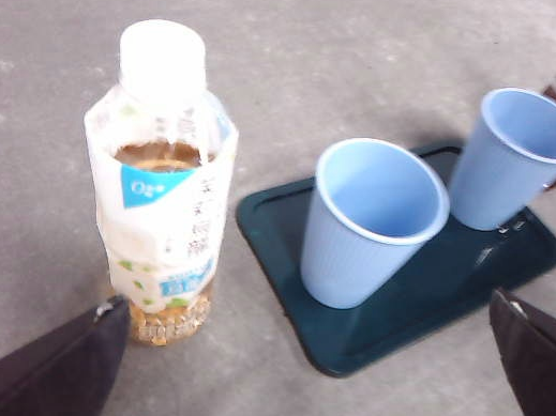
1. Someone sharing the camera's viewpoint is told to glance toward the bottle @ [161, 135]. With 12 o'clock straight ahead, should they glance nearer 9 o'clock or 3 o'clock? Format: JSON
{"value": "9 o'clock"}
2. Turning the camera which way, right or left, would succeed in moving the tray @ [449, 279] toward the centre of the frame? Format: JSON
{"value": "right"}
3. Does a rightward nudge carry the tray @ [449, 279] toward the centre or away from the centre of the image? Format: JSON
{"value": "away from the centre"}
